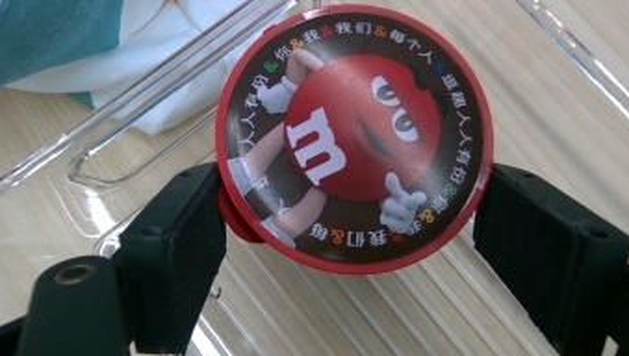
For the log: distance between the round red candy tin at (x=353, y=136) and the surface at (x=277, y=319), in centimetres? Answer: Straight line: 10.7 centimetres.
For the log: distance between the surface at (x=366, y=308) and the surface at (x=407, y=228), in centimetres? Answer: Straight line: 9.5 centimetres.
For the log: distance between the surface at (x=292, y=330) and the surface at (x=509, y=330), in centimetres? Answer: Straight line: 8.7 centimetres.
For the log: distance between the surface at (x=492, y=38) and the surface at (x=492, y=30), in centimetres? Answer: Straight line: 0.4 centimetres.
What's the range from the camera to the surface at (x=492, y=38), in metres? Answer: Roughly 0.185 metres.
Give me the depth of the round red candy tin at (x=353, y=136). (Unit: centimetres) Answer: The depth is 8.0 centimetres.
